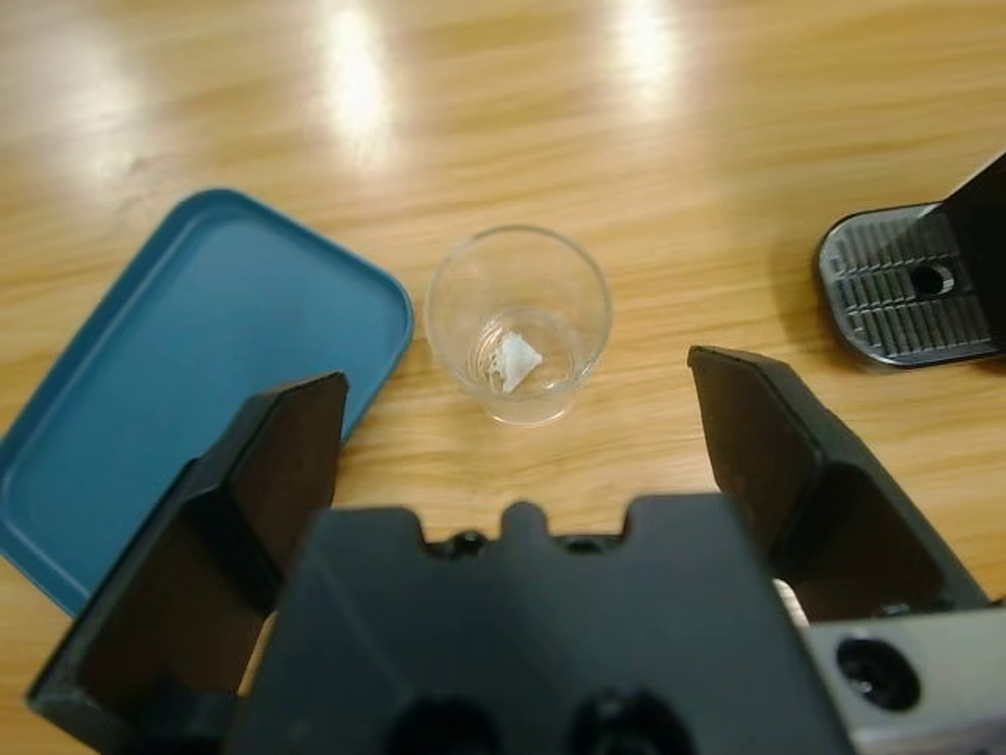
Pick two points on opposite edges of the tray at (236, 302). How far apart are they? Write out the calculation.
Real size ≈ 24.1 cm
Edge pixels: (49, 595), (324, 239)
Size in pixels = √((324 − 49)² + (595 − 239)²) = 450 px
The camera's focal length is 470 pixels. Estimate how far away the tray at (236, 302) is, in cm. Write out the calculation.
Distance from the camera = focal length × real size / size in pixels = 470 × 24.1 / 450 = 25.2 cm
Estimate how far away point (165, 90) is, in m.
0.31
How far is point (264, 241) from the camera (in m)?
0.28
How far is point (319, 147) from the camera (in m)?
0.29
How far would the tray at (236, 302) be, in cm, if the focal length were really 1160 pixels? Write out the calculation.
Distance from the camera = focal length × real size / size in pixels = 1160 × 24.1 / 450 = 62.1 cm
